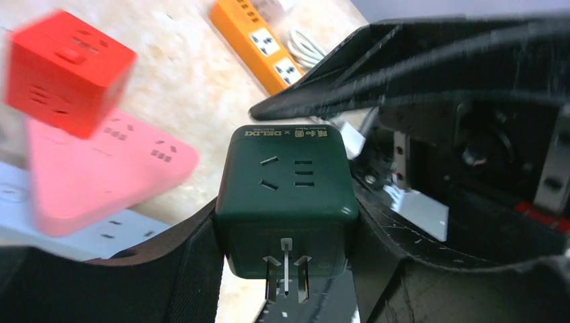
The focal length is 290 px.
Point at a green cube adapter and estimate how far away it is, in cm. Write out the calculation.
Position in the image: (288, 176)
Opposite edges: (214, 213), (357, 213)
Span in pixels = 357 - 214 = 143 px
Real span: about 5.4 cm
Distance = focal length * real span / span in pixels = 290 * 5.4 / 143 = 11.0 cm
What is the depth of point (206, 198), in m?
0.318
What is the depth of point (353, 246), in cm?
12.7
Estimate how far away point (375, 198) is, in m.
0.460
